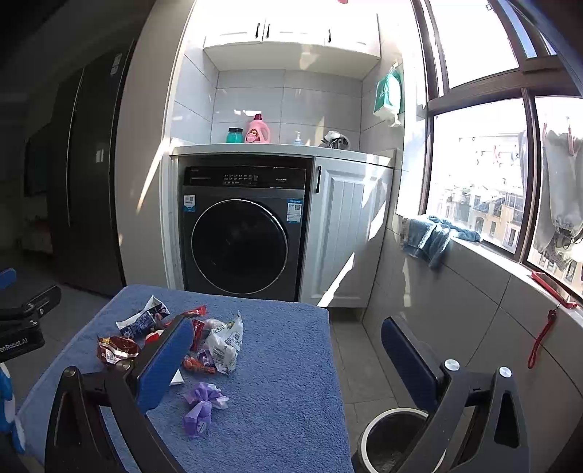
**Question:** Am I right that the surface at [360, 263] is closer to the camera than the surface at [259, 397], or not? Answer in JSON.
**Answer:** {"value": false}

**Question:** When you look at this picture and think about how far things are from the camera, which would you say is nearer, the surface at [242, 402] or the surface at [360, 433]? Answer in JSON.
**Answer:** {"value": "surface at [242, 402]"}

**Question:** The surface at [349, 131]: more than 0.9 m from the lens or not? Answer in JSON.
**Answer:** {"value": true}

